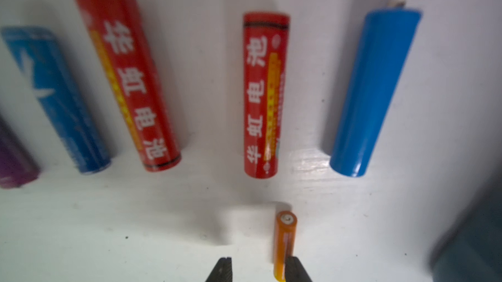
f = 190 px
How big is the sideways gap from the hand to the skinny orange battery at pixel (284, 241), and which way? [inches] 0.5 inches right to line up with the skinny orange battery at pixel (284, 241).
